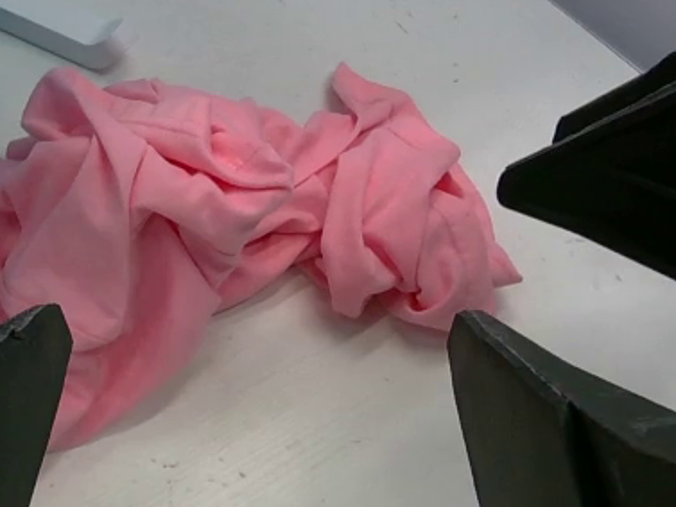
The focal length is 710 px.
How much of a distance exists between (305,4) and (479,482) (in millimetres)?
504

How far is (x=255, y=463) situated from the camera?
1.084 ft

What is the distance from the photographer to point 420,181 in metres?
0.394

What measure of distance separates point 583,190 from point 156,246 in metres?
0.172

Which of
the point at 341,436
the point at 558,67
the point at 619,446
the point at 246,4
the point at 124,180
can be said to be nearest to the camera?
the point at 619,446

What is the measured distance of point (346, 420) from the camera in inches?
14.14

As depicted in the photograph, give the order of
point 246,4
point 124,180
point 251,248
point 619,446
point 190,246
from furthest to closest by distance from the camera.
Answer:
point 246,4, point 251,248, point 190,246, point 124,180, point 619,446

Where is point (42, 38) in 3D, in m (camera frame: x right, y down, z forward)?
(-0.193, -0.141, 0.443)

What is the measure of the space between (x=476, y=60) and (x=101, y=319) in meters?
0.416

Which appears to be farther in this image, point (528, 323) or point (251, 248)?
point (528, 323)

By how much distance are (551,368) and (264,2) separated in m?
0.503

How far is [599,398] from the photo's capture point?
9.8 cm

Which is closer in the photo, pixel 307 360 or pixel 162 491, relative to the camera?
pixel 162 491

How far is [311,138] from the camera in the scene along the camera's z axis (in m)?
0.398

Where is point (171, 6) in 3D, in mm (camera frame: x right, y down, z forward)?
(-126, -186, 518)

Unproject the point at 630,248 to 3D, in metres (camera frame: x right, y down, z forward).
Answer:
(0.093, -0.002, 0.232)

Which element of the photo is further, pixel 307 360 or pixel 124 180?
pixel 307 360

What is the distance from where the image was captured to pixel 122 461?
312 mm

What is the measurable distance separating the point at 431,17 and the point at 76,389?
1.487 feet

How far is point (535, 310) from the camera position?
17.43 inches

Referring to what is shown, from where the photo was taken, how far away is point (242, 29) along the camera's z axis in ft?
1.723

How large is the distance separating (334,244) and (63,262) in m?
0.138

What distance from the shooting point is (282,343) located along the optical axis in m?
0.374
